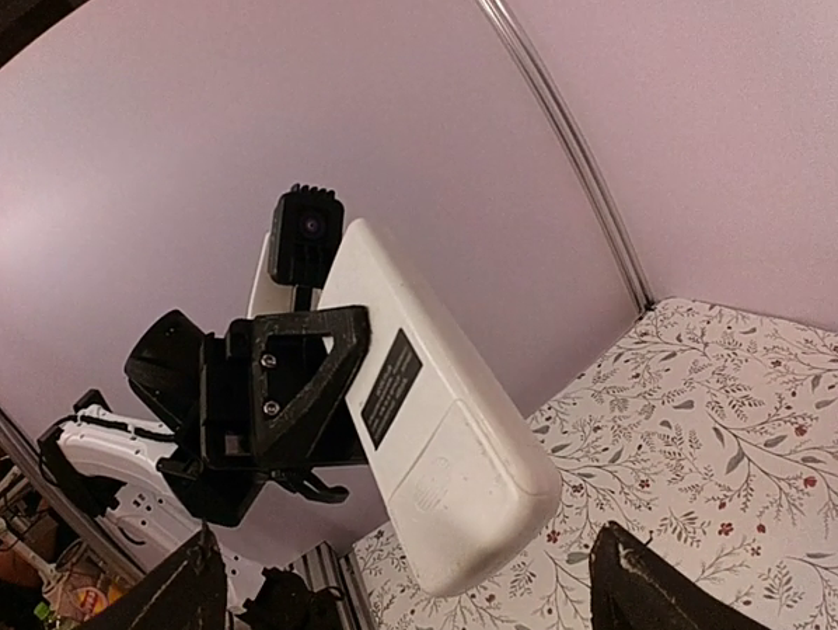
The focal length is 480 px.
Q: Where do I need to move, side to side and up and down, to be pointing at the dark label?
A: 0.0 centimeters left and 1.5 centimeters up
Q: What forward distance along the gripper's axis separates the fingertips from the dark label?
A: 5.5 centimeters
